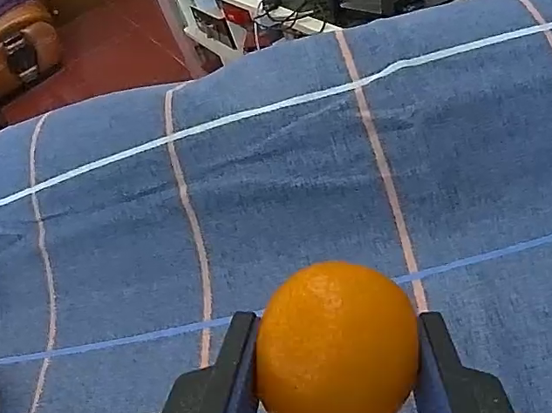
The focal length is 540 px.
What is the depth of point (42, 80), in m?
2.873
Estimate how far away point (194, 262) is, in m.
0.238
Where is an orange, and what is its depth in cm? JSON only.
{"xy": [337, 329], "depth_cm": 9.8}
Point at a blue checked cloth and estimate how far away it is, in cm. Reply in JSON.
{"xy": [420, 149], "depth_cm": 22.4}
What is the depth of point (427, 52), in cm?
22.7
